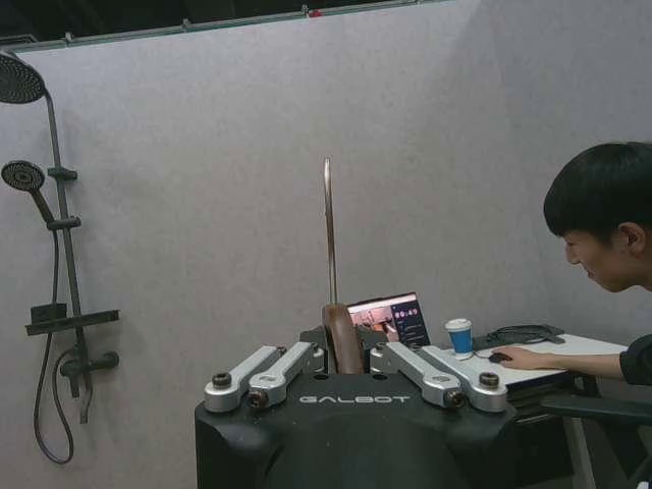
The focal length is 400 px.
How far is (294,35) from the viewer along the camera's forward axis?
1.67 m

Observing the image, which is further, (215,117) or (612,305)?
(215,117)

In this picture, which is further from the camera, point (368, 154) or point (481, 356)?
point (368, 154)

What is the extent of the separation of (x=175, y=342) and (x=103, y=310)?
30.4 centimetres

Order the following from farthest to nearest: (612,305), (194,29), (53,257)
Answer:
(194,29), (53,257), (612,305)

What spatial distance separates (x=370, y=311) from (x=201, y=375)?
698 millimetres

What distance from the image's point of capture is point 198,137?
5.268 ft

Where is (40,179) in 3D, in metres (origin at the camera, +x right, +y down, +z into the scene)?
(-0.971, -0.229, 1.360)

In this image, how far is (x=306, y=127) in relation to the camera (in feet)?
5.39

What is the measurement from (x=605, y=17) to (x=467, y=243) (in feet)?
2.81

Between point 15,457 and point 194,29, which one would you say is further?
point 194,29

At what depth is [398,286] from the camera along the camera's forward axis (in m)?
1.62

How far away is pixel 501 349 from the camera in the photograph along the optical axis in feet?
4.20

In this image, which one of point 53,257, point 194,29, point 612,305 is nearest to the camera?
point 612,305

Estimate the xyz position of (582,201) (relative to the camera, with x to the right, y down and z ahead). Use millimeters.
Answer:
(439, -76, 668)

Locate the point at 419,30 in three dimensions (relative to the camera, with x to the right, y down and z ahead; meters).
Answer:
(0.422, -0.938, 1.718)

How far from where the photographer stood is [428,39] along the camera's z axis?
171.7 cm

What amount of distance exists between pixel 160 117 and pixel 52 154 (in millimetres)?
443

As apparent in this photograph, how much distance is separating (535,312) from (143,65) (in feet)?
6.26

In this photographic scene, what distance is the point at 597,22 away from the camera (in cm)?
120.6

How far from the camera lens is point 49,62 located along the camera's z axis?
158.6 cm

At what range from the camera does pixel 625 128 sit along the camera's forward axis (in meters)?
1.17

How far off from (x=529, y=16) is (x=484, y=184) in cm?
64.0
